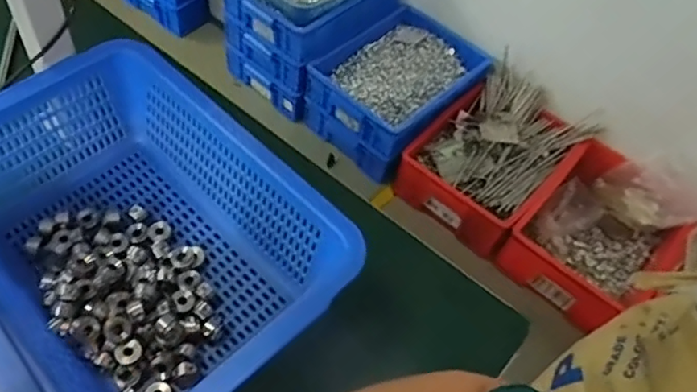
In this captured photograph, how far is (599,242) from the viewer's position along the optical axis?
1554mm

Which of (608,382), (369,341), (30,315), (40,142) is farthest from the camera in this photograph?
(608,382)

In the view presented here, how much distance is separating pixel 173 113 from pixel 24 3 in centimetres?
14.0

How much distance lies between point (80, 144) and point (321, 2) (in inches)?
47.64

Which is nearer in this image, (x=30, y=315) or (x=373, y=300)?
(x=30, y=315)

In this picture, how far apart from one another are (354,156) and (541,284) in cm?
58.5

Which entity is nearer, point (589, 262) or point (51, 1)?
point (51, 1)

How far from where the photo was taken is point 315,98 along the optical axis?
159.6 cm

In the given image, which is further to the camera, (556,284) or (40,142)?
(556,284)

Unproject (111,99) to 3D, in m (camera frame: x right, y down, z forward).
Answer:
(-0.218, -0.089, 0.516)

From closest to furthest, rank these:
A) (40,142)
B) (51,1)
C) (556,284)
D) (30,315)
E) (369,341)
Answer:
1. (30,315)
2. (51,1)
3. (40,142)
4. (369,341)
5. (556,284)

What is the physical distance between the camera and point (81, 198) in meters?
0.518

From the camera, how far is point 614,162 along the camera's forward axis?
5.230ft

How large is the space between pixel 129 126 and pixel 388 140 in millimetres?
999

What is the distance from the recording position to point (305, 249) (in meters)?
0.451

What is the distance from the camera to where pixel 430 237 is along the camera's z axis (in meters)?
1.625

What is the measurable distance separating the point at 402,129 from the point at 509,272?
44.3cm

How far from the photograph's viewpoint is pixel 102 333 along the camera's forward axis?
0.419 meters

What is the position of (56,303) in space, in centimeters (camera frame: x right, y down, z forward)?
(-22.5, 8.2, 42.2)

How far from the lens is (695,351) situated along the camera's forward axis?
77.8cm

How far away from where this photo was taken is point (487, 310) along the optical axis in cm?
50.8

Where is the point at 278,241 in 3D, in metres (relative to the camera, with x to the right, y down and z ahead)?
(-0.058, 0.038, 0.472)

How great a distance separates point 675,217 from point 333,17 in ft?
3.330
